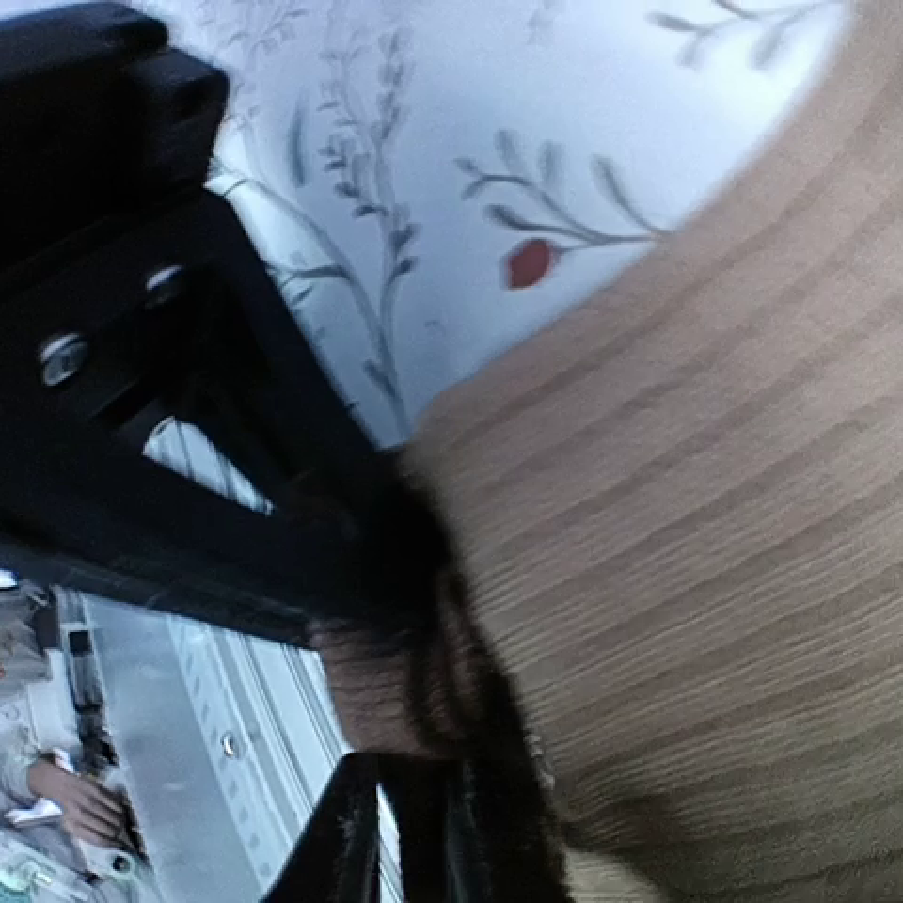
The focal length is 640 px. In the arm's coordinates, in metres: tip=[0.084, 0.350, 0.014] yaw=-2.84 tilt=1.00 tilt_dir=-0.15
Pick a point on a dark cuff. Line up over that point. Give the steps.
Dark cuff: pixel (454, 687)
Where the gripper would land: (430, 769)
Offset right in the picture ≈ 0.008 m
Offset up in the picture ≈ 0.018 m
Picture right, in the arm's axes = (cos(yaw), sin(yaw)) = (cos(-2.84), sin(-2.84)) = (-0.955, -0.297)
Picture up, in the arm's axes = (-sin(yaw), cos(yaw)) = (0.297, -0.955)
Move = offset right · picture right + offset up · picture up = 0.008 · (-0.955, -0.297) + 0.018 · (0.297, -0.955) = (-0.002, -0.020) m
New position = tip + move = (0.084, 0.350) + (-0.002, -0.020) = (0.082, 0.330) m
Length of the move = √((-0.002)² + (-0.020)²) = 0.02010 m
Already lined up (within 0.02 m)? 0.02010 ≥ 0.02, so no
